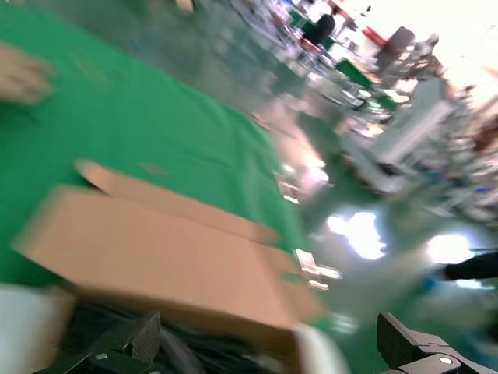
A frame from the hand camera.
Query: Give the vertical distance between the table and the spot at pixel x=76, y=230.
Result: 39 mm
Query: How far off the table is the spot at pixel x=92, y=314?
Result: 44 mm
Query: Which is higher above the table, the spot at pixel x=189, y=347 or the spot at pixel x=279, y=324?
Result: the spot at pixel x=279, y=324
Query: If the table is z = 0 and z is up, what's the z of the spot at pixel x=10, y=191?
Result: 0 mm
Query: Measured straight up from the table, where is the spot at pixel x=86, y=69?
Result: 0 mm
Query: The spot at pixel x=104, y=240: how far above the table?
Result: 40 mm
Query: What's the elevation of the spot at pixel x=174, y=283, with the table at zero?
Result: 54 mm
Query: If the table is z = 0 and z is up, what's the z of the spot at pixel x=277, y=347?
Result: 39 mm
